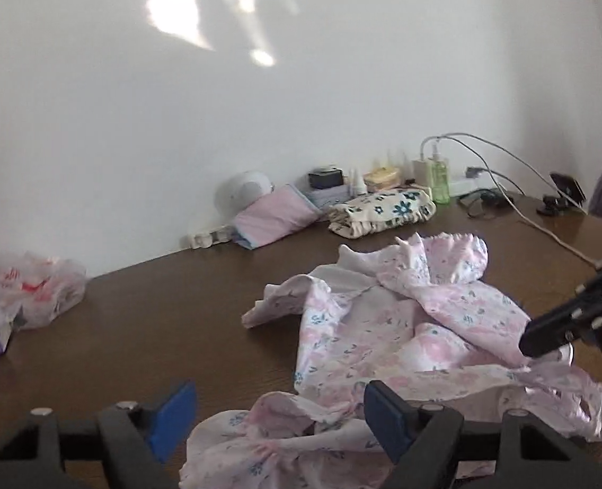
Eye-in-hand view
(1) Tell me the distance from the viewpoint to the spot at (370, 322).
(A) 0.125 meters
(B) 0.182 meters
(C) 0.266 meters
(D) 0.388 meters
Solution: (D)
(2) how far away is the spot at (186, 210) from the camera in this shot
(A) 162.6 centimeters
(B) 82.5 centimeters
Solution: (B)
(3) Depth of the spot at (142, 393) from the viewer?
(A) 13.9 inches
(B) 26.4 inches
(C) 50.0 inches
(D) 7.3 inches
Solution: (A)
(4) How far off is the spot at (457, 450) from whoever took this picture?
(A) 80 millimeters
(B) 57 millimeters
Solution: (A)
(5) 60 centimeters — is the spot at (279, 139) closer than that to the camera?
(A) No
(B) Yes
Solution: (A)
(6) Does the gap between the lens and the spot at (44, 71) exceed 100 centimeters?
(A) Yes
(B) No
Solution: (B)
